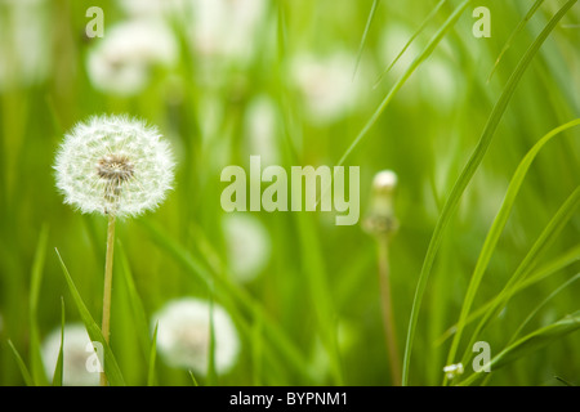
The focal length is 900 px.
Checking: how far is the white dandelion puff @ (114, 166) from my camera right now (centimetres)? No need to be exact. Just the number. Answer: 34
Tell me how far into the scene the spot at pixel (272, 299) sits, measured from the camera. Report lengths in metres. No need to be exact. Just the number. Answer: 0.52
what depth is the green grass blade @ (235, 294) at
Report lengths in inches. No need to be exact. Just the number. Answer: 16
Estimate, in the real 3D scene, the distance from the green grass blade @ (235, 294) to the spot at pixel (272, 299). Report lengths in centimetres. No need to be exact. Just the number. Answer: 11
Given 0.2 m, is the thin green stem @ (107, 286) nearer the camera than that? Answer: no
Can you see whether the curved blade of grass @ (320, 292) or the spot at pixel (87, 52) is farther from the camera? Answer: spot at pixel (87, 52)
